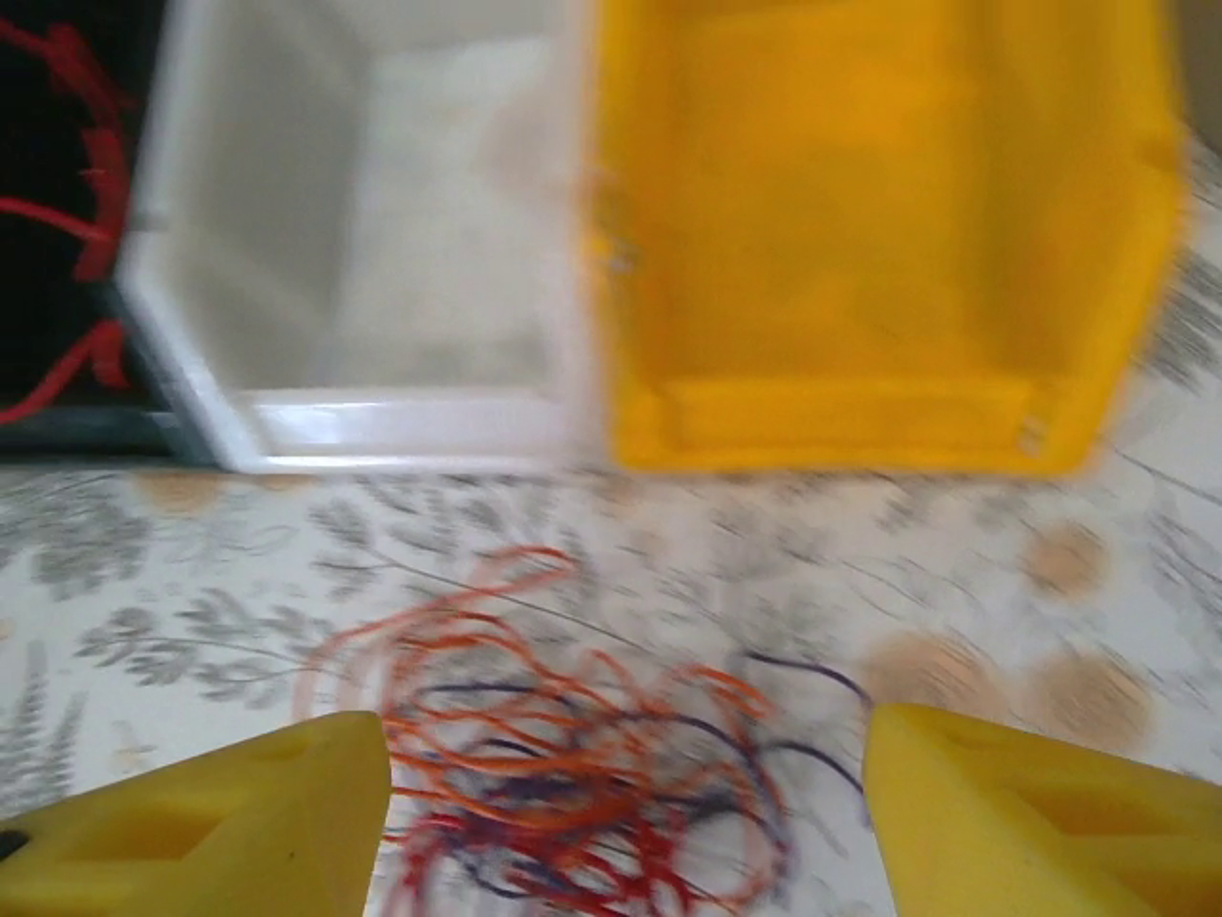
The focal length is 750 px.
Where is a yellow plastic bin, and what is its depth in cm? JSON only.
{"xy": [884, 220], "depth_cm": 23.3}
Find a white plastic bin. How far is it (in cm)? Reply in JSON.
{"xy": [350, 266], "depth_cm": 26.9}
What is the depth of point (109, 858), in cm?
6.2
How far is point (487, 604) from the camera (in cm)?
23.5
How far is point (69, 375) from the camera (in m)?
0.230
